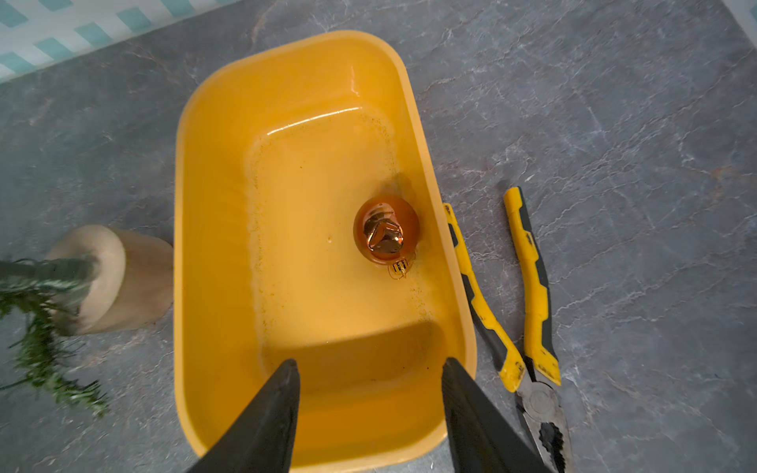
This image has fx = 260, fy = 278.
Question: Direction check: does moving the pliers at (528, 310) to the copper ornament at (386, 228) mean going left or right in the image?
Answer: left

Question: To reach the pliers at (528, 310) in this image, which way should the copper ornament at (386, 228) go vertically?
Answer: down

